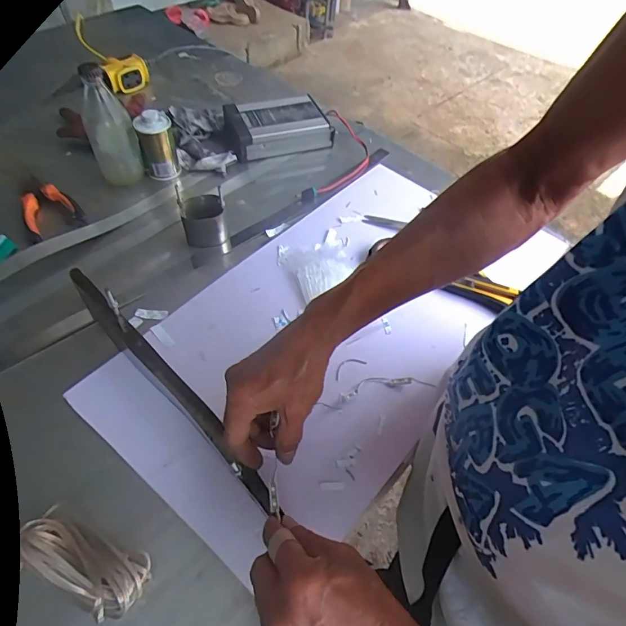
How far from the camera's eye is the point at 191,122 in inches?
31.40

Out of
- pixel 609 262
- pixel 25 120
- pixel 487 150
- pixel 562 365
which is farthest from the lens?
pixel 487 150

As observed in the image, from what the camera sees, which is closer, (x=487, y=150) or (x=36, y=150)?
(x=36, y=150)

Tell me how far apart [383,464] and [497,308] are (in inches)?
10.35

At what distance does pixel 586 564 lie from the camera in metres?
0.219

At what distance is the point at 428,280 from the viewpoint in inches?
14.62

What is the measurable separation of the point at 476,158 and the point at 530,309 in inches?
88.76

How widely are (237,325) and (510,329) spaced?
13.68 inches

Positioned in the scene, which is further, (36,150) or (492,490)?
(36,150)

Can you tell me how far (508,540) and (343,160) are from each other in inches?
28.30

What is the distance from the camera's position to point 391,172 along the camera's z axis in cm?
75.0

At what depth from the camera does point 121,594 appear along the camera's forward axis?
0.350 m

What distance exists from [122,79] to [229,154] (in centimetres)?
39.1

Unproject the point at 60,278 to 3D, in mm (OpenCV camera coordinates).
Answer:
(-332, -45, 556)

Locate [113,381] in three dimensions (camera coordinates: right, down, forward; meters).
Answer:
(-0.227, 0.078, 0.481)

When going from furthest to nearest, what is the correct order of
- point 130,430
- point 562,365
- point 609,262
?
1. point 130,430
2. point 562,365
3. point 609,262

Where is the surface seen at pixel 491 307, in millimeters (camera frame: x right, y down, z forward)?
(236, -7, 559)

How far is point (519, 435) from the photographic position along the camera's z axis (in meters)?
0.261

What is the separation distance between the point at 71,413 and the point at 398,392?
0.365 metres

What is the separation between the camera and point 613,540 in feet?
0.694

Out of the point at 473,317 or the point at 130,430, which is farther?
the point at 473,317

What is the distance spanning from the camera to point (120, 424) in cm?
45.4

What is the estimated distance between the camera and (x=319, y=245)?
615 millimetres
